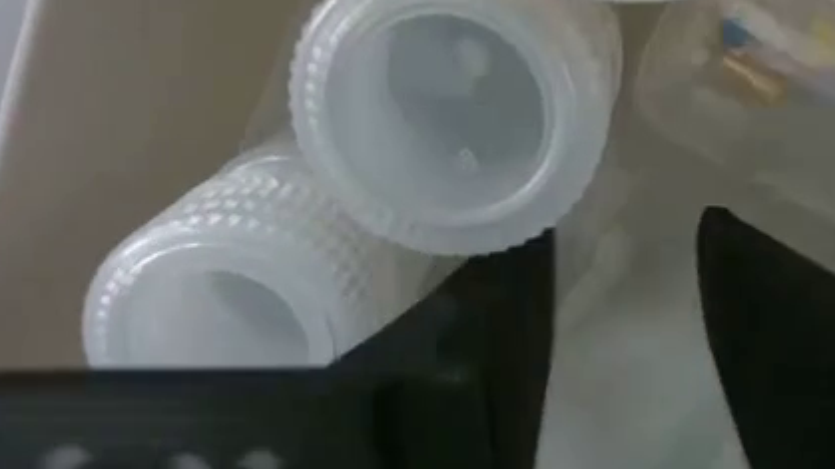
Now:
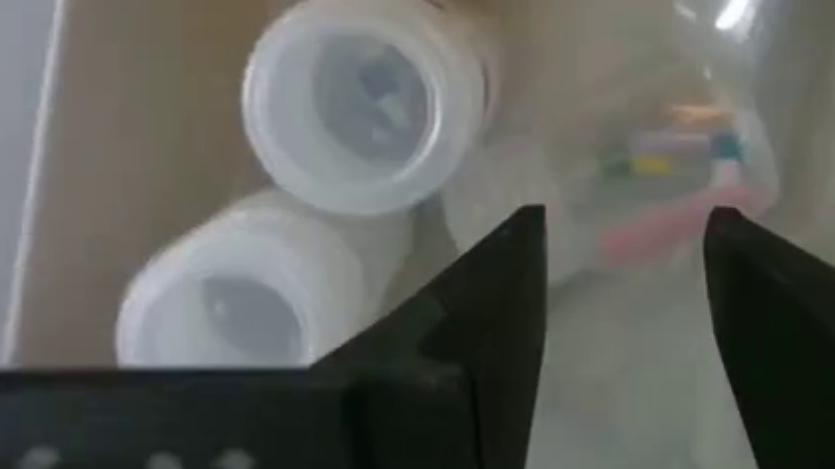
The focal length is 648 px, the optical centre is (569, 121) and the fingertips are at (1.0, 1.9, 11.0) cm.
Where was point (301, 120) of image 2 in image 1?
[362, 113]
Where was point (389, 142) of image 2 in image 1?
[472, 160]
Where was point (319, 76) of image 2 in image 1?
[401, 55]
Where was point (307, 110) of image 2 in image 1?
[373, 103]
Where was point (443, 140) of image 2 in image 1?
[562, 170]
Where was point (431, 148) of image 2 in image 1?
[545, 175]
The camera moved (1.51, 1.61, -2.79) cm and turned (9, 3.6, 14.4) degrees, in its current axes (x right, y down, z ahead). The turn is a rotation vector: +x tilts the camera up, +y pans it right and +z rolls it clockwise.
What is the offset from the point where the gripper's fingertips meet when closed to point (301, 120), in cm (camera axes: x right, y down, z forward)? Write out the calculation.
Match in image 1: (362, 113)
Lens distortion: small
Without the rotation = (362, 113) rotated by (-9, -3.6, -14.4) degrees = (330, 275)
Disparity in y = 275 - 120 = 155 px
Pixels from centre = 275 - 121 = 154 px
Depth = (focal length × move down - pixels from centre × move ahead) / disparity = (648 × 1.61 - 154 × (-2.79)) / 155 = (1043.28 - (-429.66)) / 155 = 1472.94 / 155 = 9.5 cm
Right of the camera = (x - centre x) × depth / focal length = (301 - 569) × 9.5 / 648 = -3.9 cm
Down from the camera = (y - centre y) × depth / focal length = (120 - 121) × 9.5 / 648 = 0.0 cm
From the fingertips = (right, down, depth) - fingertips = (-3.9, 0.0, 9.5) - (1.0, 1.9, 11.0) = (-4.9, -1.9, -1.5) cm
Between the fingers? no
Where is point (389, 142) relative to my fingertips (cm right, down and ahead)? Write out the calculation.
Match in image 1: (472, 160)
Lens distortion: small
Without the rotation = (472, 160) rotated by (-9, -3.6, -14.4) degrees = (454, 293)
Disparity in y = 293 - 142 = 151 px
Pixels from centre = 293 - 121 = 172 px
Depth = (focal length × move down - pixels from centre × move ahead) / disparity = (648 × 1.61 - 172 × (-2.79)) / 151 = (1043.28 - (-479.88)) / 151 = 1523.16 / 151 = 10.1 cm
Right of the camera = (x - centre x) × depth / focal length = (389 - 569) × 10.1 / 648 = -2.8 cm
Down from the camera = (y - centre y) × depth / focal length = (142 - 121) × 10.1 / 648 = 0.3 cm
From the fingertips = (right, down, depth) - fingertips = (-2.8, 0.3, 10.1) - (1.0, 1.9, 11.0) = (-3.8, -1.6, -0.9) cm
Between the fingers? maybe
